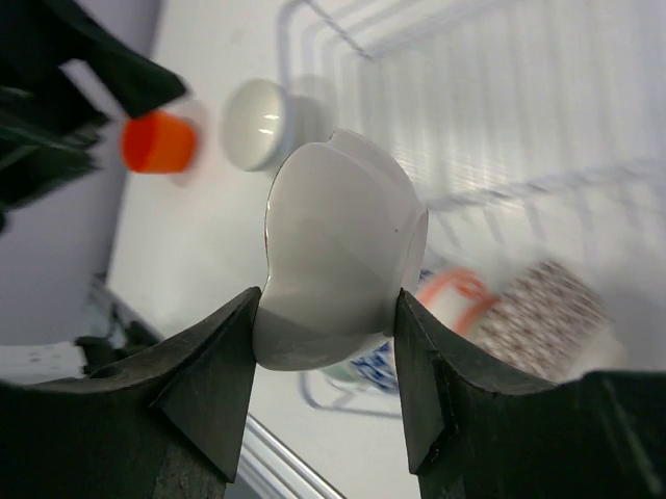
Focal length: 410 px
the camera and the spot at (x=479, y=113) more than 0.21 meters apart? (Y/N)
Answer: Y.
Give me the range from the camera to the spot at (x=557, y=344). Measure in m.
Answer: Approximately 0.246 meters.
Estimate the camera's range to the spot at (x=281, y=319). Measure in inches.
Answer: Approximately 5.0 inches.
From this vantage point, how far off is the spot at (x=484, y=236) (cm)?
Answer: Approximately 39.9 centimeters.
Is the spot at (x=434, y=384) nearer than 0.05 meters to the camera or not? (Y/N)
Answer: N.
